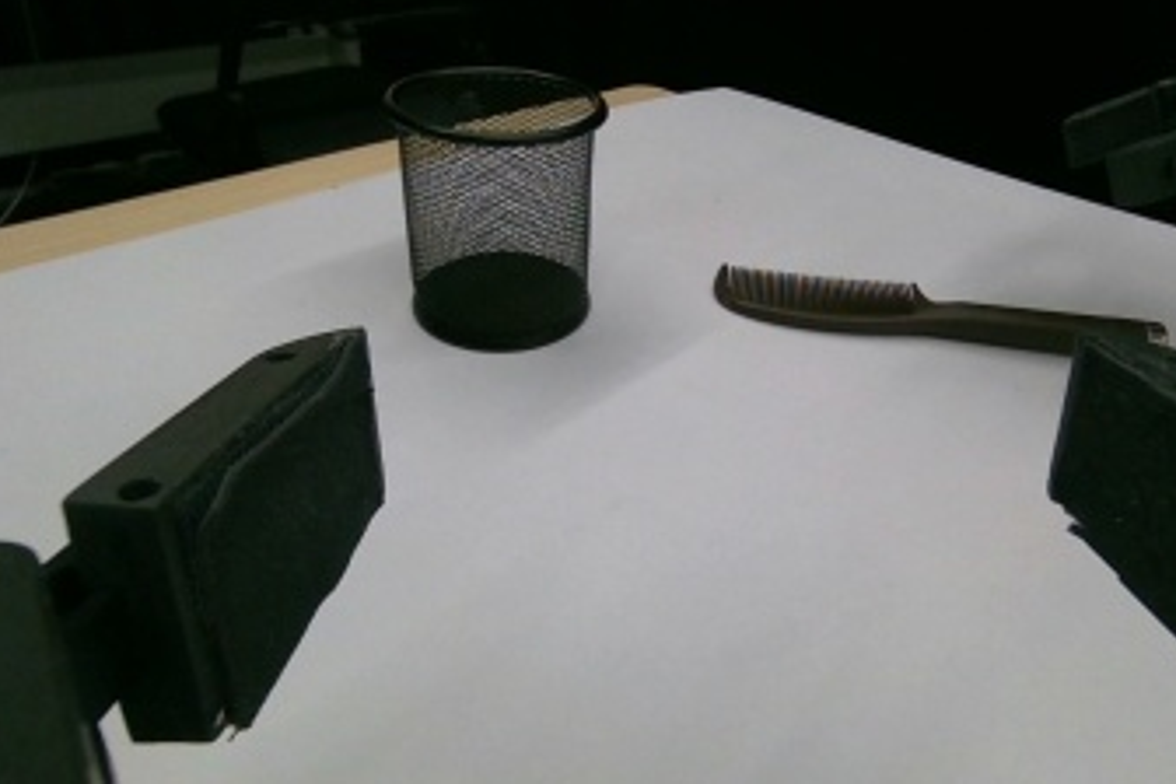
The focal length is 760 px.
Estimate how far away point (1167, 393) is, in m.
0.08
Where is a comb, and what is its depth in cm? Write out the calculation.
Pixel: (862, 306)
Opposite edges: (714, 292), (1167, 336)
Apparent size = √((1167 - 714)² + (336 - 292)²) = 455 px
Physical size ≈ 23.2 cm
Distance from the camera = focal length × physical size / apparent size = 760 × 23.2 / 455 = 38.8 cm
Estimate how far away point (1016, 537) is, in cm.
27.2
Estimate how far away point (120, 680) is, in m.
0.06
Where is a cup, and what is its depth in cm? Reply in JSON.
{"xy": [474, 190], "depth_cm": 29.2}
